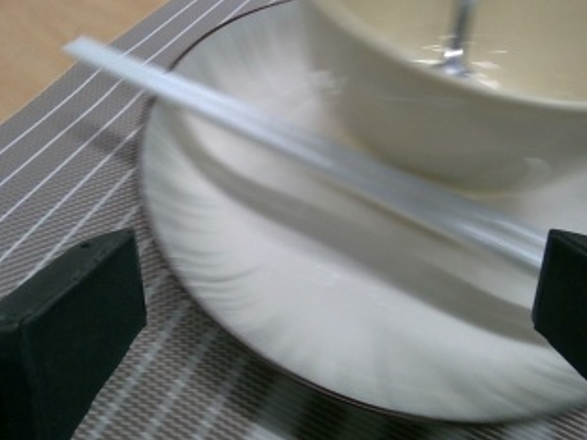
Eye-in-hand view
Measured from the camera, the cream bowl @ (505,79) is 16cm away.
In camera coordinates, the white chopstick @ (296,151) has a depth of 16cm.
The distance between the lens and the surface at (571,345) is 8cm.
